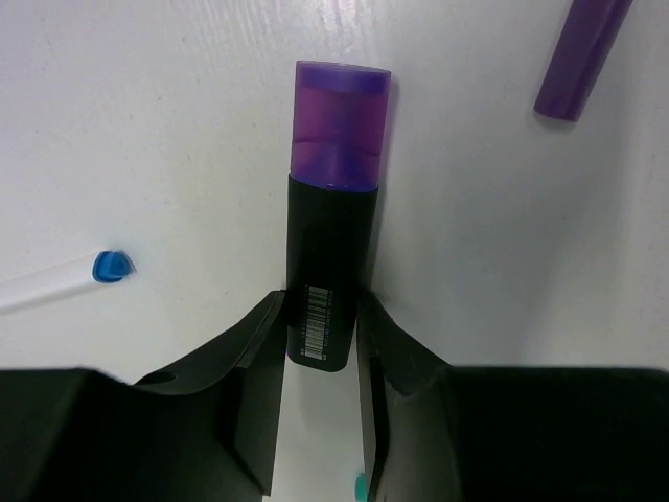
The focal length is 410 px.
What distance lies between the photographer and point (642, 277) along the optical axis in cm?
12.9

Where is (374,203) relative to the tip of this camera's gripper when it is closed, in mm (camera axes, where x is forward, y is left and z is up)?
(-23, -18, 33)

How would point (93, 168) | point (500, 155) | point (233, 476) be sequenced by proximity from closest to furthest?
point (233, 476) → point (500, 155) → point (93, 168)

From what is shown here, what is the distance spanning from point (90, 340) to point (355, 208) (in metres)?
0.145

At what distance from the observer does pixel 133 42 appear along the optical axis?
122 mm

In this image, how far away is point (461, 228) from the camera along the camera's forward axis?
0.131 meters

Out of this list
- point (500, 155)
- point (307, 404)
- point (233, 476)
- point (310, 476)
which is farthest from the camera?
point (310, 476)

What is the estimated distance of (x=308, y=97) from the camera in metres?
0.108

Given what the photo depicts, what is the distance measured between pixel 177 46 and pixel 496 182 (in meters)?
0.104

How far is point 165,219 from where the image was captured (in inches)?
5.86

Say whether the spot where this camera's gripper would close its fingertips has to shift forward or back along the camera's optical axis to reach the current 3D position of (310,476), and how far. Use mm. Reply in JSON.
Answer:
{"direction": "forward", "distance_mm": 53}

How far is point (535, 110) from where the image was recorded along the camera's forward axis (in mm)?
112

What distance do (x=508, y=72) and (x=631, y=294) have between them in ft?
0.270

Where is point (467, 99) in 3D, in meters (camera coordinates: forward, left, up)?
(0.114, -0.036, 0.042)

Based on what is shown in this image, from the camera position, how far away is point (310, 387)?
0.572 feet

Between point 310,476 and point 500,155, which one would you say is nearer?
point 500,155

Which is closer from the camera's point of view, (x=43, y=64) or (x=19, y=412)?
(x=19, y=412)

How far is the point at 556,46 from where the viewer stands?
0.105 meters

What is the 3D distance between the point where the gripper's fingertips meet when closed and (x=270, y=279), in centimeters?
2.1

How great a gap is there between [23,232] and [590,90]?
0.203m

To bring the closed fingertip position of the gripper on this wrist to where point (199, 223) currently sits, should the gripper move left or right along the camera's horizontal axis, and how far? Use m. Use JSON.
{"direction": "left", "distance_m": 0.043}

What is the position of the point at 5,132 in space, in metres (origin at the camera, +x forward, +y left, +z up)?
(0.144, 0.118, 0.042)

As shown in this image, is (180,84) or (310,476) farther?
(310,476)

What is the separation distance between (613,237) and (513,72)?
0.059m

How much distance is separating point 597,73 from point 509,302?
0.074 m

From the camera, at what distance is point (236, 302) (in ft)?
0.526

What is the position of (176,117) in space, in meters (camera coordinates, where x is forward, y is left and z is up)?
(0.131, 0.052, 0.043)
